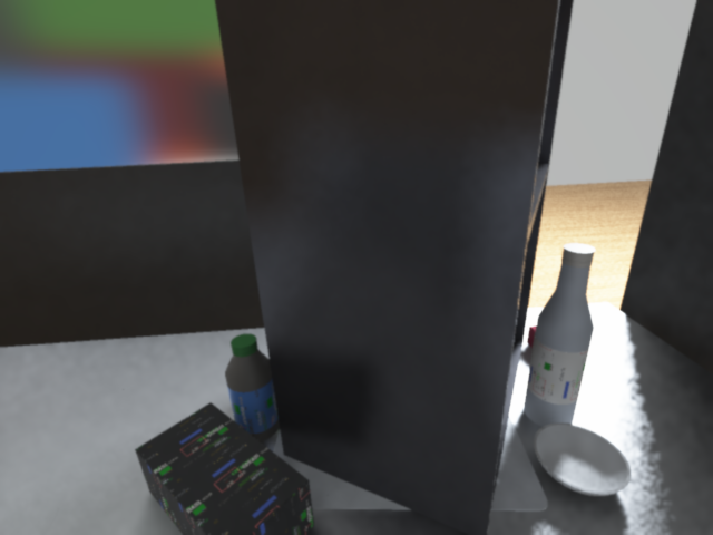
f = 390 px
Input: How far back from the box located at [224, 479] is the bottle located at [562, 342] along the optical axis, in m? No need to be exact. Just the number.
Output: 0.08
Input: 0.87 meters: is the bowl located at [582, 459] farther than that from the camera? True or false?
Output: False
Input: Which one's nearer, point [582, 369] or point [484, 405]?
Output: point [484, 405]
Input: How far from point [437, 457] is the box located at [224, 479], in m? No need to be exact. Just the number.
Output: 0.20
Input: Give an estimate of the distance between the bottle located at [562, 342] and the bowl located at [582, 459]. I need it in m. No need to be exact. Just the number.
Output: 0.13
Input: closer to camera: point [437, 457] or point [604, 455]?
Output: point [437, 457]
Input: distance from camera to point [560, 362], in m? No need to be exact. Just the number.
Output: 0.45
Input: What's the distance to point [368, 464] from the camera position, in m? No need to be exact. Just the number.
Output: 0.40
